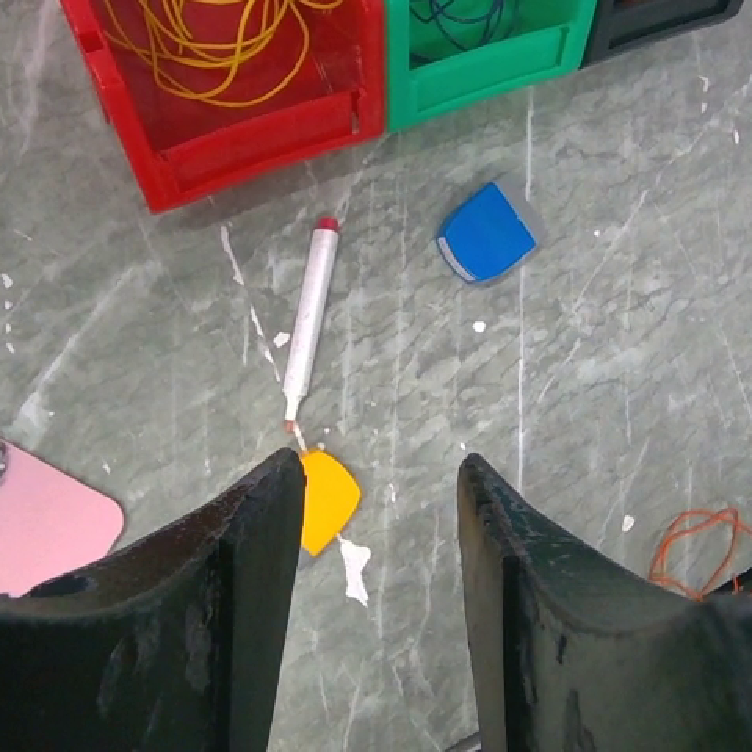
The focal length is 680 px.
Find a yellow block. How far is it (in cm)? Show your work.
Position in the image: (332, 497)
Edge pixels: (330, 455), (330, 541)
Span in the image = 541 − 455 = 86 px
Actual span ≈ 4.4 cm
Depth = focal length × actual span / span in the image = 680 × 4.4 / 86 = 34.8 cm
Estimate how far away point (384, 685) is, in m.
0.377
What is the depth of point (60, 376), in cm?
31.8
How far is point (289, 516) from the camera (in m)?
0.124
